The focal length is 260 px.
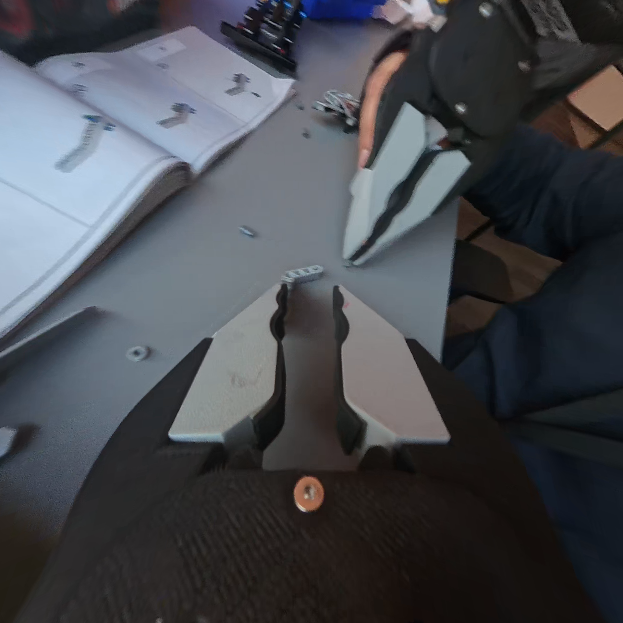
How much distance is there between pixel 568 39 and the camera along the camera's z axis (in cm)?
12.8

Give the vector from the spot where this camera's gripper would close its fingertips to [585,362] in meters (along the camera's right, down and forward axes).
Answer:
(0.226, 0.057, 0.063)

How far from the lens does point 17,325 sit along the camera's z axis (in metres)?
0.125

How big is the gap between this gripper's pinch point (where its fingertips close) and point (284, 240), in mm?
71

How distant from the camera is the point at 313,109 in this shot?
299 millimetres

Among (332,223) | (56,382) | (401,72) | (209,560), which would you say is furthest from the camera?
(332,223)

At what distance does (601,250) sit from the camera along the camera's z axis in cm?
25.9

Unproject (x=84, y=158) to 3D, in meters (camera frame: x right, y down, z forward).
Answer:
(-0.131, -0.088, 0.151)

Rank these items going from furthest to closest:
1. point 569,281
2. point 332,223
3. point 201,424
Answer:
1. point 569,281
2. point 332,223
3. point 201,424

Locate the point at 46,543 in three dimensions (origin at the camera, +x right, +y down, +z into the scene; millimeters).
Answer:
(-104, 91, 102)

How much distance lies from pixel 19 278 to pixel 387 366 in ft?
0.582

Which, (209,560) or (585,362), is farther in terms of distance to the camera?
(585,362)

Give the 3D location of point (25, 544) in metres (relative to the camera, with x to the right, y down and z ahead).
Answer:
(-0.110, 0.090, 0.101)

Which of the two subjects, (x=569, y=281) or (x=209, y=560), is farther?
(x=569, y=281)

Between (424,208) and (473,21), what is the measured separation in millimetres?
96

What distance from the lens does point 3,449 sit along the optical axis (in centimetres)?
10.4

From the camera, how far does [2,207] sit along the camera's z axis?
5.42 inches

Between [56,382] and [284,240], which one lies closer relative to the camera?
[56,382]

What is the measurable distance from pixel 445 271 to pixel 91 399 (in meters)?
0.286

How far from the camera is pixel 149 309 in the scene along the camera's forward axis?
5.95 inches

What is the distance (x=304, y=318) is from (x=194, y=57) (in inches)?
11.53

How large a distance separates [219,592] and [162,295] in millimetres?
149

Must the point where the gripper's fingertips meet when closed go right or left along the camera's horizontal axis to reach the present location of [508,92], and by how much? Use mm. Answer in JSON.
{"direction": "right", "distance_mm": 122}

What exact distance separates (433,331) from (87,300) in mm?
239

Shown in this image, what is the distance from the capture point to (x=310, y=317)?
0.608 ft

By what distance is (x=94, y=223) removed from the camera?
0.145 m

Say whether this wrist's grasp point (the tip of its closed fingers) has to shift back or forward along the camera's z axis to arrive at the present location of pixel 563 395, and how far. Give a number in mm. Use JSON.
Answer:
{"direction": "forward", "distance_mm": 68}
